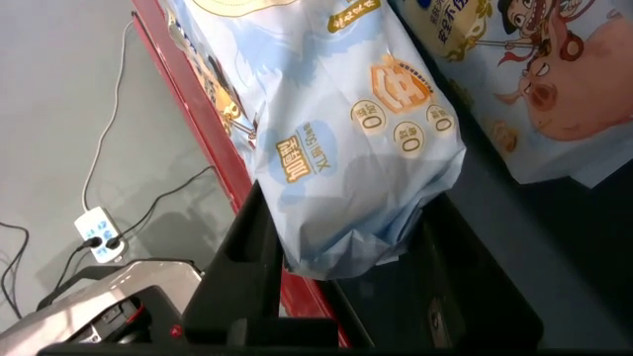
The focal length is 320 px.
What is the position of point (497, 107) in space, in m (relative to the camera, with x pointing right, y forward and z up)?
(0.106, 0.186, 0.041)

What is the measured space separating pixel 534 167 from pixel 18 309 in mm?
1399

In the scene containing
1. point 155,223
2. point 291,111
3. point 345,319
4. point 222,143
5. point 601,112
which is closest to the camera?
point 291,111

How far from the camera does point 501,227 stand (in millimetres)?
197

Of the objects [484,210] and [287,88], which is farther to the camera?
[484,210]

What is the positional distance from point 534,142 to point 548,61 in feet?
0.142

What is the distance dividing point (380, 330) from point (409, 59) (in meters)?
0.141

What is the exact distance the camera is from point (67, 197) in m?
1.083

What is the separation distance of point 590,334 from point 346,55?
0.676 feet

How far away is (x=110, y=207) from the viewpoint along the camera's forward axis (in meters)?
1.068

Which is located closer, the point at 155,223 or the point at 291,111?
the point at 291,111

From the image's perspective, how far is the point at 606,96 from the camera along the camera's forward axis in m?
0.133

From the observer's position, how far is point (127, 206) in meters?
1.064

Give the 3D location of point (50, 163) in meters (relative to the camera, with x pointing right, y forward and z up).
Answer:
(-0.910, 1.110, 0.049)

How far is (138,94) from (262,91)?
125.1 centimetres

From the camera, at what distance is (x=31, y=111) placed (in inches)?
45.53

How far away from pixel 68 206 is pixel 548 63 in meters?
1.323

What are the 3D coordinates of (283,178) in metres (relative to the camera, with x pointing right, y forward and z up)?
(-0.008, 0.087, 0.000)

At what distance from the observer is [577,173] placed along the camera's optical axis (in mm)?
202

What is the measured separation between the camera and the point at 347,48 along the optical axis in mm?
99

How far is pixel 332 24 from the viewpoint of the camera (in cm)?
10.4

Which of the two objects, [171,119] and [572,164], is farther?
[171,119]

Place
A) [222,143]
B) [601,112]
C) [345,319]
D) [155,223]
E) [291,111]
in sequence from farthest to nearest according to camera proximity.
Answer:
[155,223] > [222,143] > [345,319] > [601,112] > [291,111]
